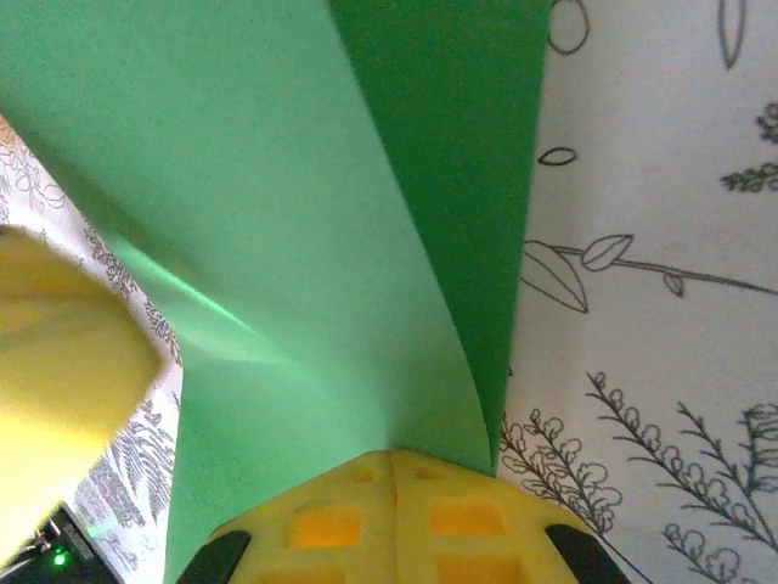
[INFO] fingertips to the green paper near (209, 133): left by 3 centimetres, up by 6 centimetres, forward by 2 centimetres
